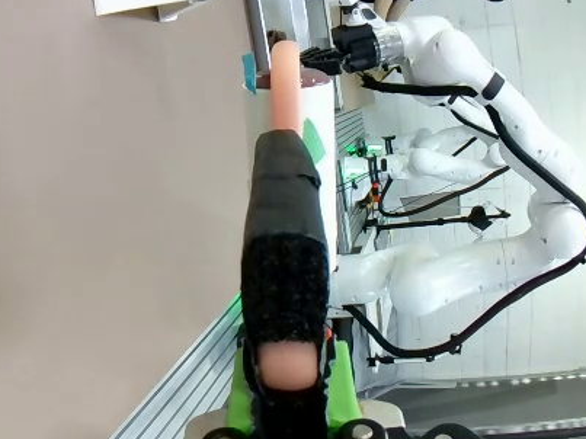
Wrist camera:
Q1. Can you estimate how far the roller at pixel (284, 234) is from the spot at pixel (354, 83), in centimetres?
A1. 270.3 centimeters

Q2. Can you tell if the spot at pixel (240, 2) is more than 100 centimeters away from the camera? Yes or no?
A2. No

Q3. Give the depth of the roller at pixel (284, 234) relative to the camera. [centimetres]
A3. 9.8 centimeters

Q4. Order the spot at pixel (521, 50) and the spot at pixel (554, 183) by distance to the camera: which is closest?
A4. The spot at pixel (554, 183)

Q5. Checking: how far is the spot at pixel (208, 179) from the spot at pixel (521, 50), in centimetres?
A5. 360.7 centimeters

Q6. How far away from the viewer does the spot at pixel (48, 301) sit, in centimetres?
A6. 35.5 centimeters

